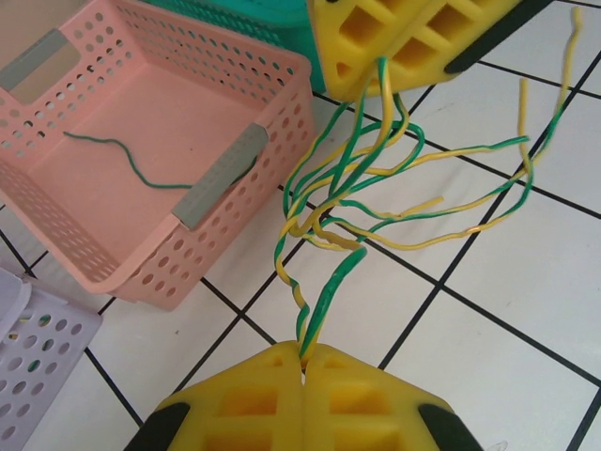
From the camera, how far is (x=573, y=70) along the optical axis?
0.302m

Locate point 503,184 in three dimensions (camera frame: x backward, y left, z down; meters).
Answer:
(-0.270, -0.150, -0.032)

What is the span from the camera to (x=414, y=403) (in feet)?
0.211

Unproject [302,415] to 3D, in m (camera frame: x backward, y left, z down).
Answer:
(-0.061, -0.001, 0.031)

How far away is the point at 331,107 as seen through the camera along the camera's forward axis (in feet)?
1.137

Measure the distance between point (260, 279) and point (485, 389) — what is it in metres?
0.163

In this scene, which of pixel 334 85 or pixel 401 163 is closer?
pixel 334 85

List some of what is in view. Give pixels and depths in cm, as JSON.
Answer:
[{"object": "white tiled bench", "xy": [507, 310], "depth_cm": 23.2}, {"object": "pink basket", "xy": [282, 103], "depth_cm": 24.6}]

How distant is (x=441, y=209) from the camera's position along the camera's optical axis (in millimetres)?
274

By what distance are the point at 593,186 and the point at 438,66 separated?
0.221 metres

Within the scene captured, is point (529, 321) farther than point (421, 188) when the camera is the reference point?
No

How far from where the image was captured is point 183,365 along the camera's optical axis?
26.5cm

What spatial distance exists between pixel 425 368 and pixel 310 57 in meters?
0.247

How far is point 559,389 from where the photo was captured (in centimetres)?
20.7

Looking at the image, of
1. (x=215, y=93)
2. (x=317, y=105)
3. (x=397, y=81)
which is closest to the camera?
(x=397, y=81)

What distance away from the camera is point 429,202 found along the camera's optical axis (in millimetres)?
277

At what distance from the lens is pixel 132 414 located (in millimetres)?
257

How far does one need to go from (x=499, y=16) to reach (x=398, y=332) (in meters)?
0.192
